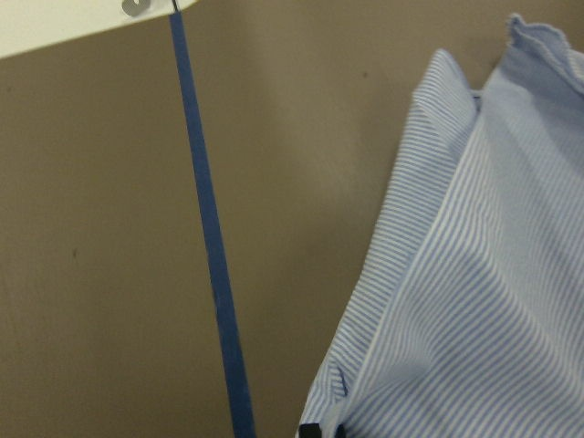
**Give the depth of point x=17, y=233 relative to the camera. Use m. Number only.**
0.257

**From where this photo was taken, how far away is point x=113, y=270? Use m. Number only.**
0.238

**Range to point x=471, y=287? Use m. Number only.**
0.191

